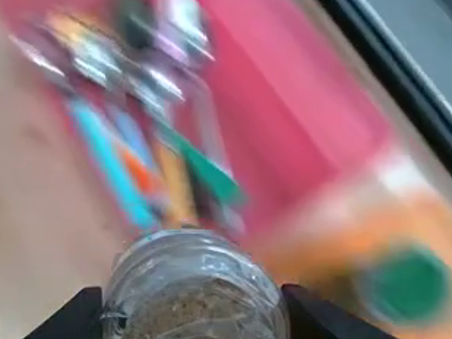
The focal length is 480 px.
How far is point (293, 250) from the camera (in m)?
0.36
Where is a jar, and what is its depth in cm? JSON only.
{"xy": [195, 320], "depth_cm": 9.1}
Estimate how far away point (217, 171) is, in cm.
36.2
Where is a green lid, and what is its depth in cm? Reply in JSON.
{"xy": [407, 285], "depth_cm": 24.2}
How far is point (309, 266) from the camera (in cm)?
35.5
